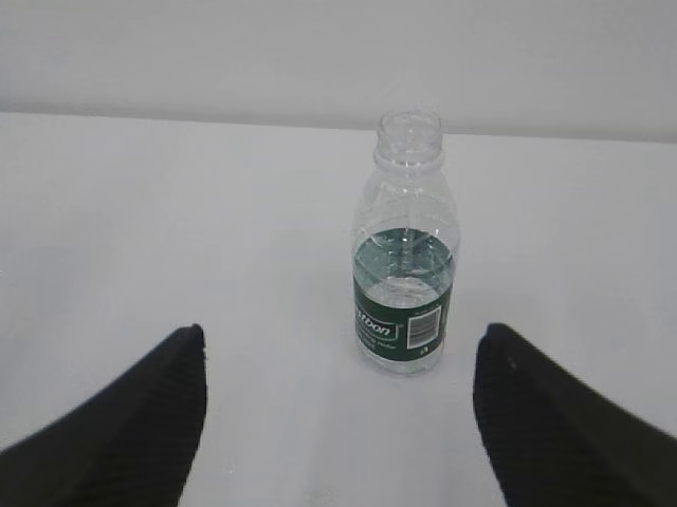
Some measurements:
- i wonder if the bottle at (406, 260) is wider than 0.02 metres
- yes
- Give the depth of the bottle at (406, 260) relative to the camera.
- 0.263 metres
